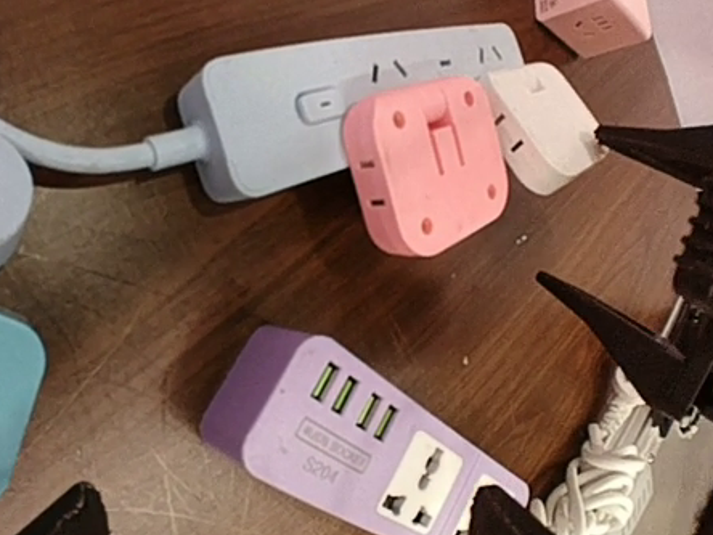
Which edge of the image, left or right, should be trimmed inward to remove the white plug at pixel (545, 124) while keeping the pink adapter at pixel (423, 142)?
Right.
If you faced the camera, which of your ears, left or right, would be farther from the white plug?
Right.
